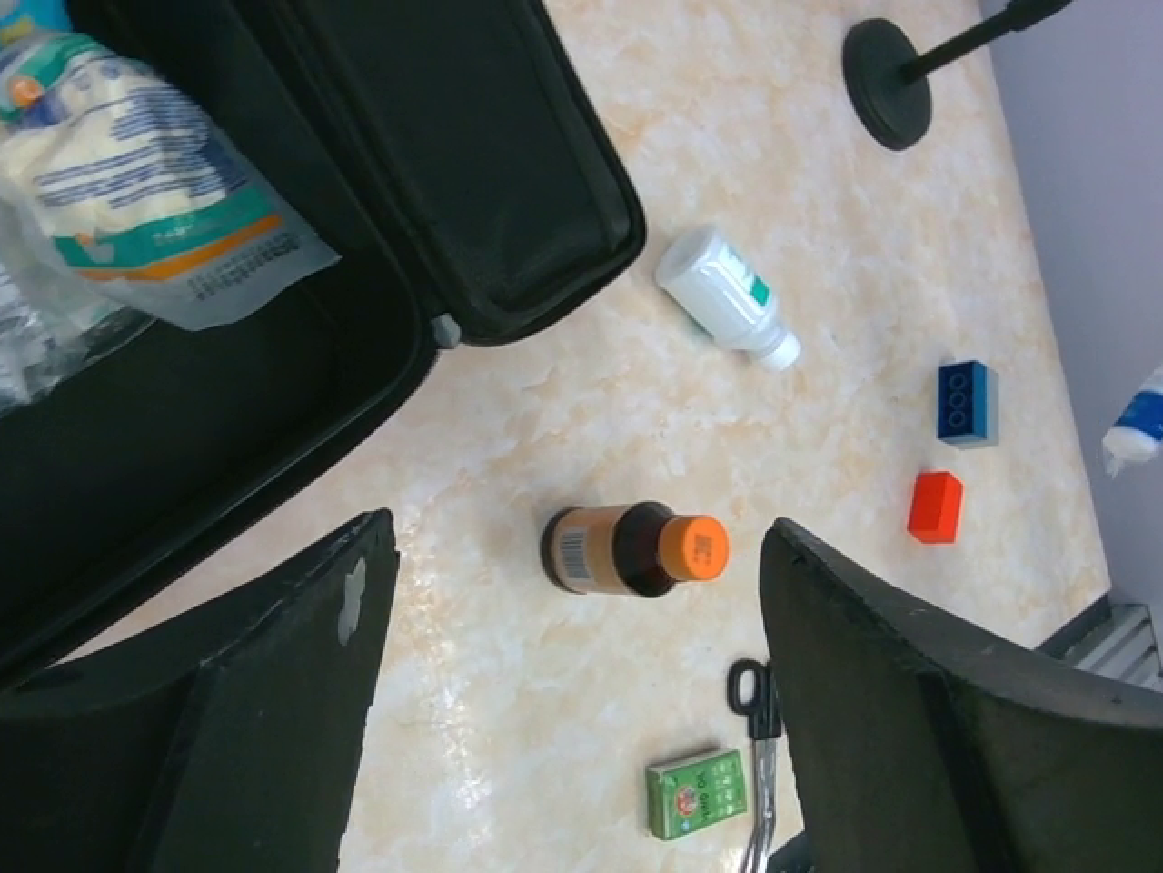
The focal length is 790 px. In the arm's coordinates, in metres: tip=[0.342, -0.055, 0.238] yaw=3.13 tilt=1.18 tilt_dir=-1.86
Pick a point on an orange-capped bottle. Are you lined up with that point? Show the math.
Orange-capped bottle: at (618, 550)
Going straight down, the gripper lands at: (279, 579)
Error right in the image ≈ 0.135 m
Error up in the image ≈ 0.015 m
Image right, in the arm's axes = (cos(yaw), sin(yaw)) = (cos(3.13), sin(3.13)) = (-1.000, 0.012)
Image up, in the arm's axes = (-sin(yaw), cos(yaw)) = (-0.012, -1.000)
Move = error right × image right + error up × image up = 0.135 × (-1.000, 0.012) + 0.015 × (-0.012, -1.000) = (-0.135, -0.013) m
Target = tip + move = (0.342, -0.055) + (-0.135, -0.013) = (0.207, -0.068) m
Distance to move = √((-0.135)² + (-0.013)²) = 0.136 m
Lined up (within 0.02 m)? 0.136 ≥ 0.02, so no
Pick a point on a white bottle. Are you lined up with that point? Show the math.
White bottle: at (704, 273)
Going straight down, the gripper lands at: (279, 579)
Error right in the image ≈ 0.211 m
Error up in the image ≈ 0.176 m
Image right, in the arm's axes = (cos(yaw), sin(yaw)) = (cos(3.13), sin(3.13)) = (-1.000, 0.012)
Image up, in the arm's axes = (-sin(yaw), cos(yaw)) = (-0.012, -1.000)
Move = error right × image right + error up × image up = 0.211 × (-1.000, 0.012) + 0.176 × (-0.012, -1.000) = (-0.213, -0.173) m
Target = tip + move = (0.342, -0.055) + (-0.213, -0.173) = (0.129, -0.228) m
Distance to move = √((-0.213)² + (-0.173)²) = 0.274 m
Lined up (within 0.02 m)? 0.274 ≥ 0.02, so no
